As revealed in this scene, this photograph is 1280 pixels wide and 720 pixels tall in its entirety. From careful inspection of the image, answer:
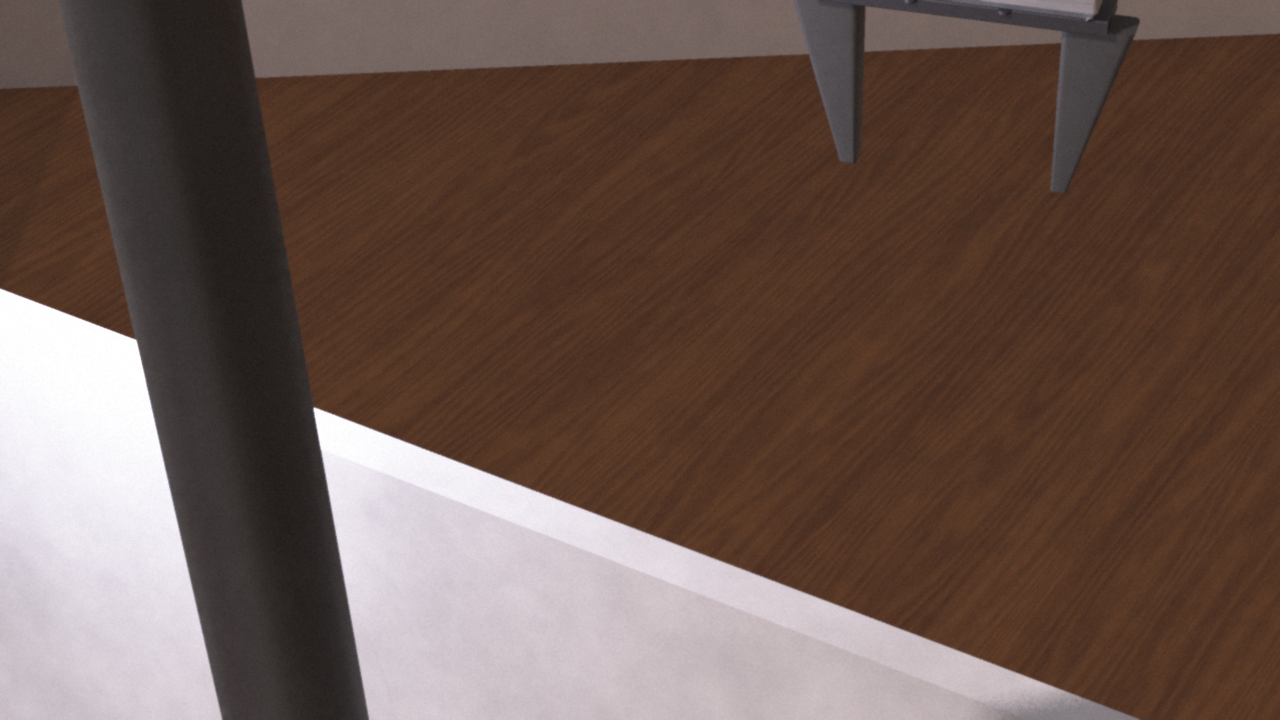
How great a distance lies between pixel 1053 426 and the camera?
10.393 feet

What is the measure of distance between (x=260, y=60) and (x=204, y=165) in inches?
125.69

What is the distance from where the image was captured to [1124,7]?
13.013 ft

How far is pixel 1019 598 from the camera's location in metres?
2.900

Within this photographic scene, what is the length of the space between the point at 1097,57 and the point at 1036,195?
263.1 centimetres

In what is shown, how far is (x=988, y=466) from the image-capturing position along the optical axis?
3.097 m

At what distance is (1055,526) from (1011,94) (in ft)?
3.267

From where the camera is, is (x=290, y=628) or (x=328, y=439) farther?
(x=328, y=439)

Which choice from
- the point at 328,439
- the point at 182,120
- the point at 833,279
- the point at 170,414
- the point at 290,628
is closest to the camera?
the point at 182,120

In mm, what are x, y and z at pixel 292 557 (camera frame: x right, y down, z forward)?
(-90, 51, 731)

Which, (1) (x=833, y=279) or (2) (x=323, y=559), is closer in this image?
(2) (x=323, y=559)

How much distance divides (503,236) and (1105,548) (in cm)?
89.7

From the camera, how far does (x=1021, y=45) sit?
397.0 centimetres

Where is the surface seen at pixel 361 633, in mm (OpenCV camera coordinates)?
(-104, 102, 1056)

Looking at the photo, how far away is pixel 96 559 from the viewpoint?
1.118 metres

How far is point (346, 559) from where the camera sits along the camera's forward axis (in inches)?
41.00

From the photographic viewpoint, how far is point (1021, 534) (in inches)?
117.86

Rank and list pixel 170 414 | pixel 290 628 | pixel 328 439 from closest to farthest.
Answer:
pixel 170 414 < pixel 290 628 < pixel 328 439

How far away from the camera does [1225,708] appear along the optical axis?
2.764 meters

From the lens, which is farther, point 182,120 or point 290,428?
point 290,428

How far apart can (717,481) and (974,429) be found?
312 mm

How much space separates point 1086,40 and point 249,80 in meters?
0.434

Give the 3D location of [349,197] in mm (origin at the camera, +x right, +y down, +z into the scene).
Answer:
(-364, -204, 3544)
